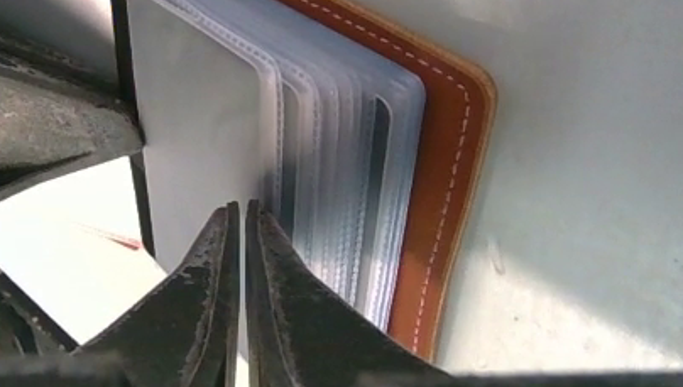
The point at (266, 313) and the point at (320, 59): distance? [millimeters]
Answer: 53 millimeters
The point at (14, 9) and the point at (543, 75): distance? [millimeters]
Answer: 141 millimeters
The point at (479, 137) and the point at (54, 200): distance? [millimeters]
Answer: 208 millimeters
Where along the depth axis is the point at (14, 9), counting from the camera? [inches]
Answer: 7.3 inches
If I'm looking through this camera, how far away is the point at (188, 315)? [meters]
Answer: 0.090 meters
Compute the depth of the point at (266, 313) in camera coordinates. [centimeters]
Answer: 9.2 centimeters
